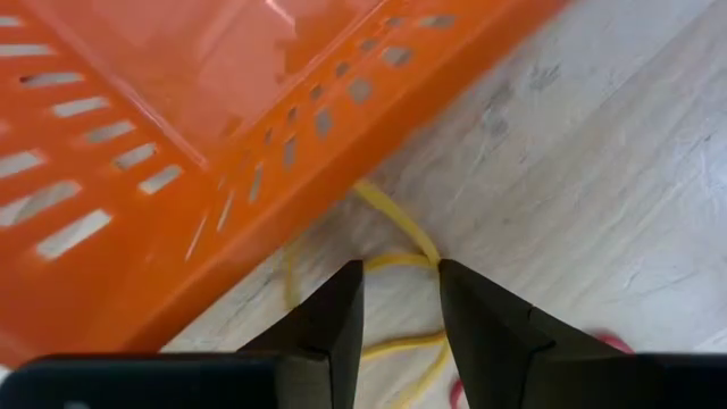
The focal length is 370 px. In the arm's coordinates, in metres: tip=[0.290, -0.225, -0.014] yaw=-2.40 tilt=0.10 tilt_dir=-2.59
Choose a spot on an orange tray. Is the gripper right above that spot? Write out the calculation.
Orange tray: pixel (200, 113)
Spot straight below the gripper: (400, 272)
Offset right in the image ≈ -0.052 m
Offset up in the image ≈ 0.047 m
Image right, in the arm's axes = (cos(yaw), sin(yaw)) = (cos(-2.40), sin(-2.40)) = (-0.737, -0.675)
Image up, in the arm's axes = (-sin(yaw), cos(yaw)) = (0.675, -0.737)
Move = offset right · image right + offset up · image up = -0.052 · (-0.737, -0.675) + 0.047 · (0.675, -0.737) = (0.070, 0.000) m
Goal = tip + move = (0.290, -0.225) + (0.070, 0.000) = (0.360, -0.225) m
Length of the move = √(0.070² + 0.000²) = 0.070 m
Lined up (within 0.02 m)? 0.070 ≥ 0.02, so no
